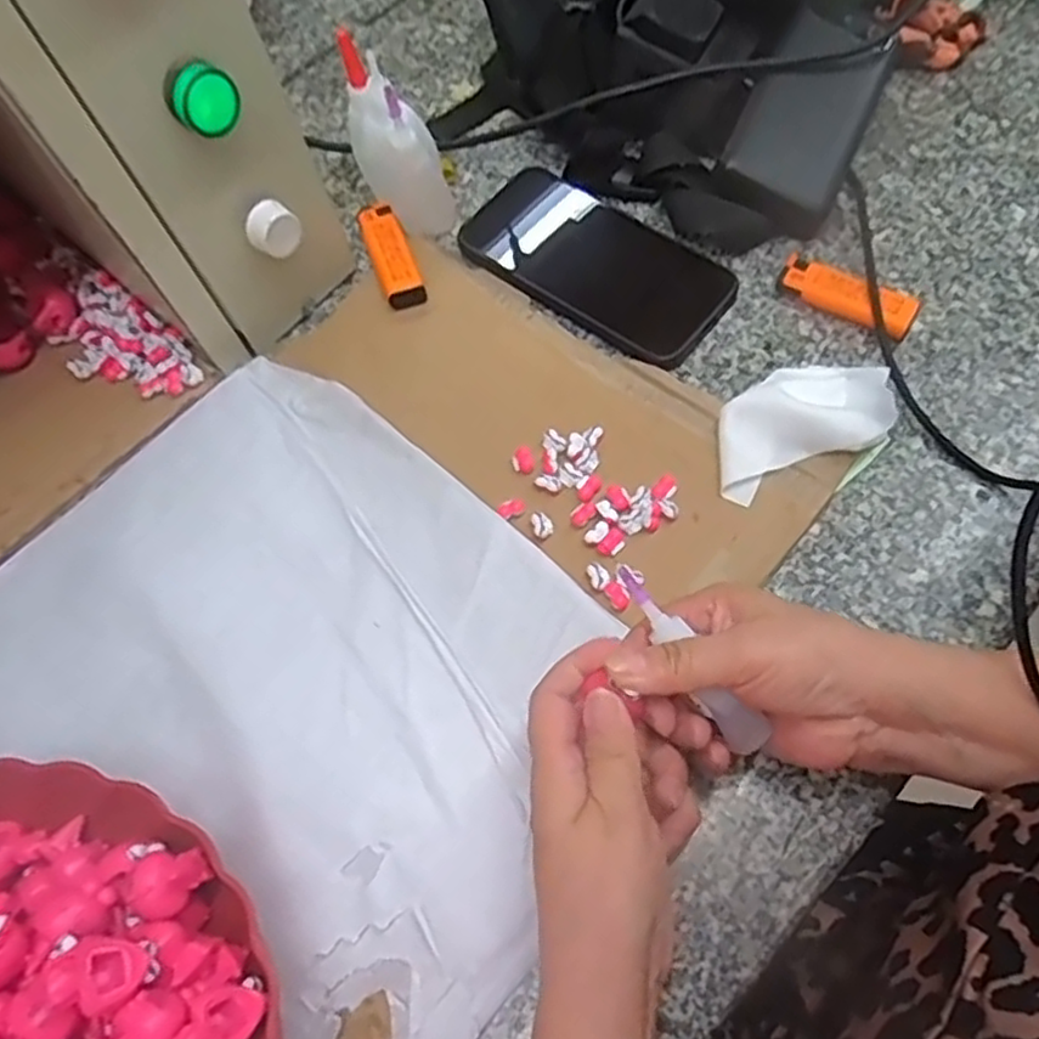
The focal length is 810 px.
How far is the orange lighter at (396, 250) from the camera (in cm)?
49.0
